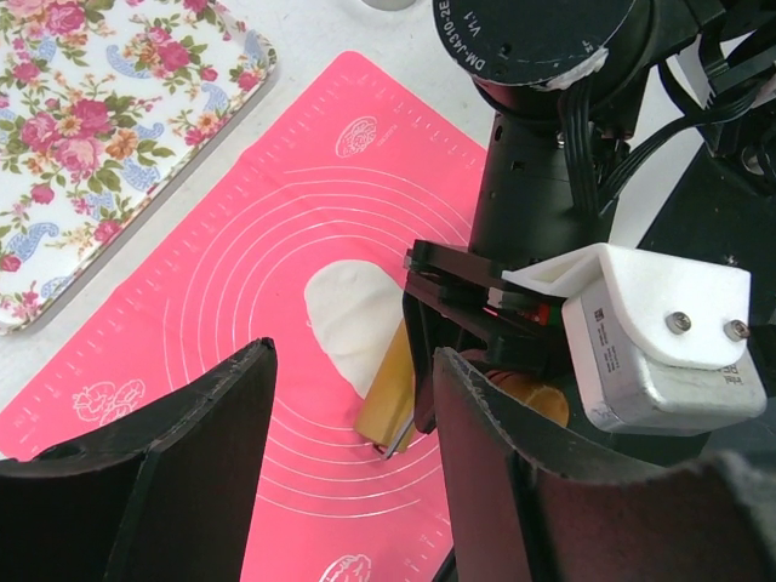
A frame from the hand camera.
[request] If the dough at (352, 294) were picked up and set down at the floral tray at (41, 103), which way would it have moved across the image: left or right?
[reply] left
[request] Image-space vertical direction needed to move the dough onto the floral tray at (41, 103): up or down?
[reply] up
